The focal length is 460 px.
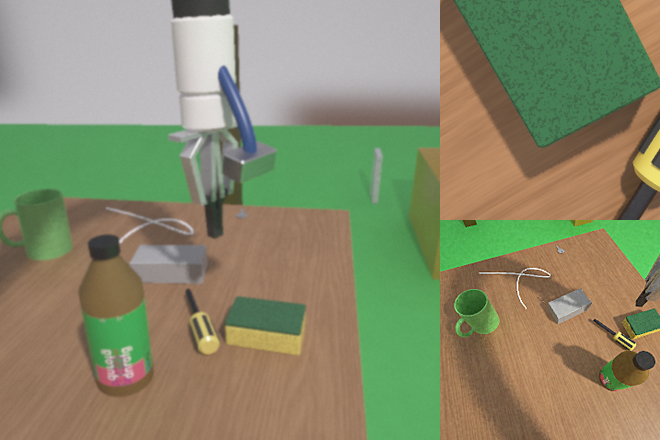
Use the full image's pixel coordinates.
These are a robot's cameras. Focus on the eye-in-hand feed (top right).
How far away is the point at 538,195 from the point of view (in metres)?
0.233

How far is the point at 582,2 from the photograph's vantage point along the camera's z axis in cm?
17.8

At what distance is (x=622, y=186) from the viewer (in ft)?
0.739

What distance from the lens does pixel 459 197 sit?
23.9 centimetres

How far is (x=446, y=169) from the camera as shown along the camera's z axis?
0.237m

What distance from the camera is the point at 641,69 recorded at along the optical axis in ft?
0.588

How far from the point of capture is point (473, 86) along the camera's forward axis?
227 millimetres

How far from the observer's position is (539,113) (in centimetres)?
18.9

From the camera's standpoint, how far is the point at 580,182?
0.228 meters
